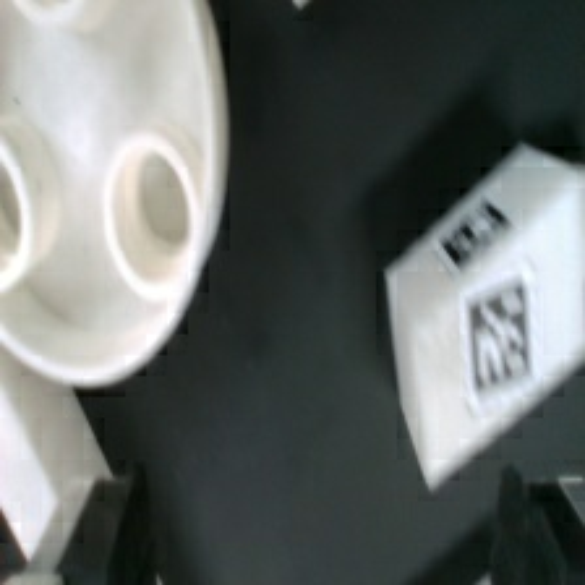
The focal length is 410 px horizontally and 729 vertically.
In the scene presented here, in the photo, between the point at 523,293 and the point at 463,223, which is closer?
the point at 523,293

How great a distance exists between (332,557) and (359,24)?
0.135 meters

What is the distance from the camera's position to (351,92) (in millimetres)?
161

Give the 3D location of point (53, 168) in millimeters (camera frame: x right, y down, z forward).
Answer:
(-90, -25, 154)

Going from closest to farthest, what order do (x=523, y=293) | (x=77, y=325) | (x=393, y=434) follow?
1. (x=523, y=293)
2. (x=77, y=325)
3. (x=393, y=434)

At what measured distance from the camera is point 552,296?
0.139 meters

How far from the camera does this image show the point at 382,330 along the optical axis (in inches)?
7.01

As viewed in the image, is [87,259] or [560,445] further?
[560,445]

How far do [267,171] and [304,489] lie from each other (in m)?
0.084

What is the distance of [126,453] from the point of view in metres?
0.185

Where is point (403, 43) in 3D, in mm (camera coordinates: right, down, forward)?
(41, -53, 159)

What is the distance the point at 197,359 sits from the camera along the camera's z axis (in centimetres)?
17.9

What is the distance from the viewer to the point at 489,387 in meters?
0.145

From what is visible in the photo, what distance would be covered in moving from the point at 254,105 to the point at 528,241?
0.335 ft

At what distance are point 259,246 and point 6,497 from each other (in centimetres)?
11.1

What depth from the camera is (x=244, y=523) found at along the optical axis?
193 millimetres

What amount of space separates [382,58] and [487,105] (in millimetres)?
43

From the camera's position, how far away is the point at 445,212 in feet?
0.557

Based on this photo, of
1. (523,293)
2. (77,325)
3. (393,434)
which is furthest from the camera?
(393,434)

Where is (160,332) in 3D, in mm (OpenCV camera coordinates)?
(-49, 9, 148)

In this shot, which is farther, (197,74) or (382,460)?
(382,460)

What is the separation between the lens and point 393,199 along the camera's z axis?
0.169 metres

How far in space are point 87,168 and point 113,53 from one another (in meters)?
0.026
